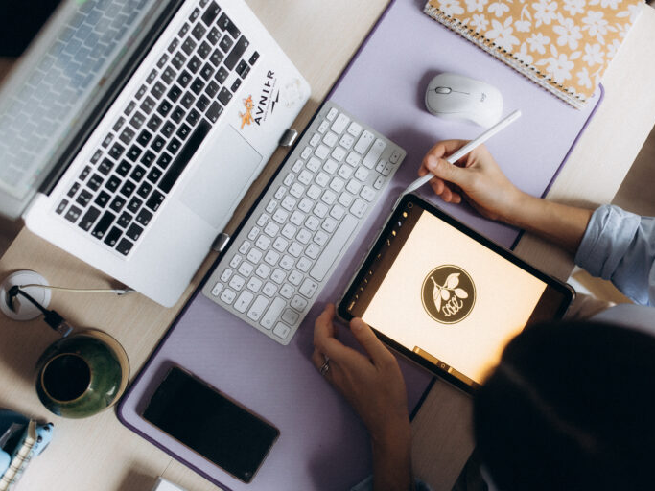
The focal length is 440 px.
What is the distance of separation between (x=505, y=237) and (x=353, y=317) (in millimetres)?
292

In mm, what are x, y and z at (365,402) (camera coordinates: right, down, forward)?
(54, 220, 623)

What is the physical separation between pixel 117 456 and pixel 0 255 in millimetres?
796

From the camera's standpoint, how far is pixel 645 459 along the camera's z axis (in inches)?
17.0

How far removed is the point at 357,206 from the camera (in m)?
0.68

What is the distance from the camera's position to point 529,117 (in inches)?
28.8

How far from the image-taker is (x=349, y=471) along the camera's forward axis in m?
0.65

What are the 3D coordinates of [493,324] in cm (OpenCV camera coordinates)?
(24, 11, 64)

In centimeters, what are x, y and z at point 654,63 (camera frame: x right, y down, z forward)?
(57, -32, 78)

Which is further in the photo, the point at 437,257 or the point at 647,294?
the point at 647,294

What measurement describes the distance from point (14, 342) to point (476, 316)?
661 mm

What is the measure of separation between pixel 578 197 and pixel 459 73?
0.29 m

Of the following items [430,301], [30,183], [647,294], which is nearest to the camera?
[30,183]

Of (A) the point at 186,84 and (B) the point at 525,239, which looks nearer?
(A) the point at 186,84

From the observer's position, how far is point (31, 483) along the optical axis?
62 cm

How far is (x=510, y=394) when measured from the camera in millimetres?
487

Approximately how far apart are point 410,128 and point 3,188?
1.80 feet

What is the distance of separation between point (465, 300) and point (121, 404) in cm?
51

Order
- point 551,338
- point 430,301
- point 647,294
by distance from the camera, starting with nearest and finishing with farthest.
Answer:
point 551,338, point 430,301, point 647,294

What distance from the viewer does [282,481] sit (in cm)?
64

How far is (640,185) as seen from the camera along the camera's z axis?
4.62 ft

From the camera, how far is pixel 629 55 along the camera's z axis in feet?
2.53

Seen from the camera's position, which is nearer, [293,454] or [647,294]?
[293,454]
